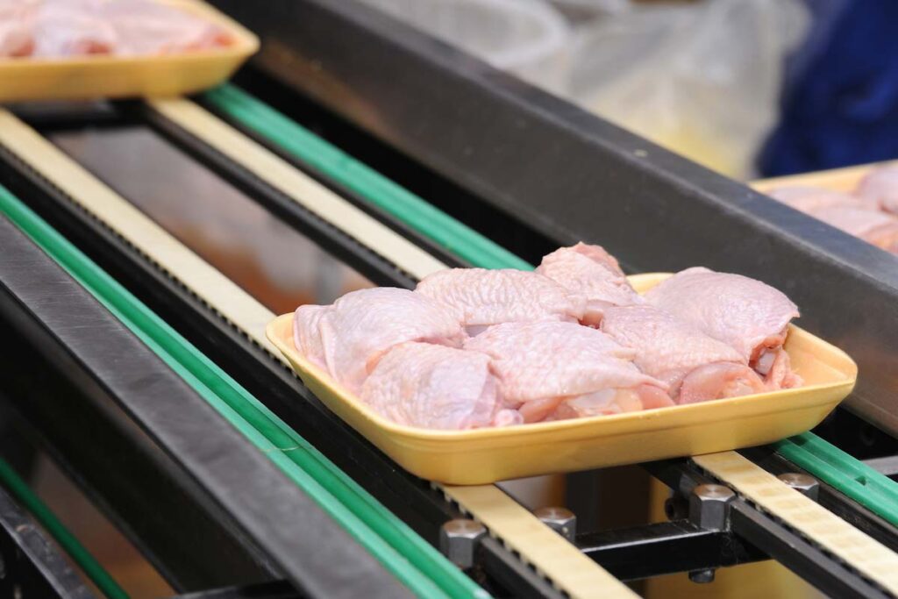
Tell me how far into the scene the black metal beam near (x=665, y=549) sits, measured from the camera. About 109.8 centimetres.
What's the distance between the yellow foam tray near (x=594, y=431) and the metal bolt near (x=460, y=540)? That's roughly 9.2 centimetres.
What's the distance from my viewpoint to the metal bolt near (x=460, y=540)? 107.5 centimetres or so.
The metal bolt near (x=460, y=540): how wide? It's about 2.4 centimetres across.
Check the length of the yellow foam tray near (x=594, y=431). Maybe 27.1 centimetres.
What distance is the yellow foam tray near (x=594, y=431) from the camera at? Roughly 109.6 centimetres.
